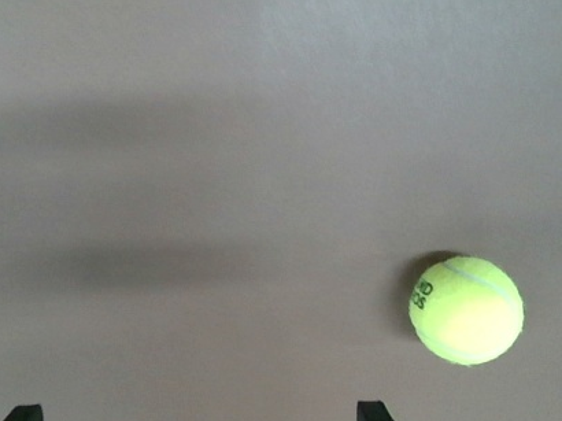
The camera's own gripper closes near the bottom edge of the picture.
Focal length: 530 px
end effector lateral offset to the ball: 0.154 metres to the right
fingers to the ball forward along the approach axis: 0.158 metres
